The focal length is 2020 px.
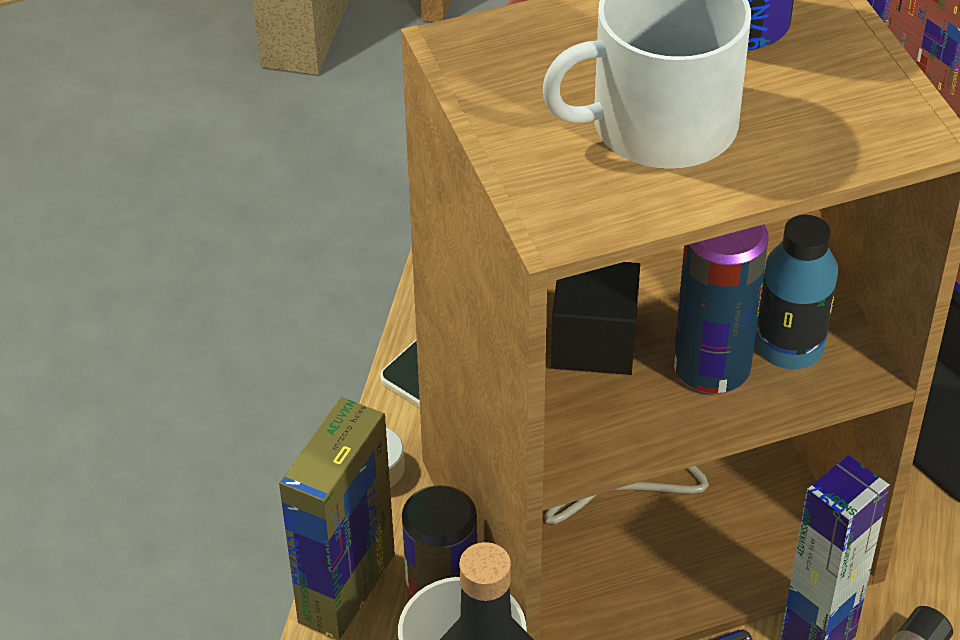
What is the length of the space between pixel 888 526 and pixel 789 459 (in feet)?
0.460

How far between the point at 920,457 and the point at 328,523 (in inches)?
19.74

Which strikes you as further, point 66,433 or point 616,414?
point 66,433

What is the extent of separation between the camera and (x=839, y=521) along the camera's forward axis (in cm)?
136.0

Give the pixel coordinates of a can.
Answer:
(719, 309)

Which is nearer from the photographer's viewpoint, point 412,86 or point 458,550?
point 412,86

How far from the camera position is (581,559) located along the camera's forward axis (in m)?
1.543

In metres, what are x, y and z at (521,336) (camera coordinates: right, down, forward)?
(0.025, 0.010, 1.205)

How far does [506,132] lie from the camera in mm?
1231

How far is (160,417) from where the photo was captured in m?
2.526

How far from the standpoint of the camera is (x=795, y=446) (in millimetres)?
1616

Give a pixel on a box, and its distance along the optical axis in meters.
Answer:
(338, 517), 1.419 meters

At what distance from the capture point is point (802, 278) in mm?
1325

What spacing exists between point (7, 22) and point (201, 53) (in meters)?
0.312

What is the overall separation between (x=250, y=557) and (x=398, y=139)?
0.746m

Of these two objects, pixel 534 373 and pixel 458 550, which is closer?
pixel 534 373

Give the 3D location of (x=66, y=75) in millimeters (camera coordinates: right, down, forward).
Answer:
(-610, -361, 2974)

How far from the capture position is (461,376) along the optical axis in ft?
4.586

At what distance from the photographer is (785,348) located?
53.97 inches
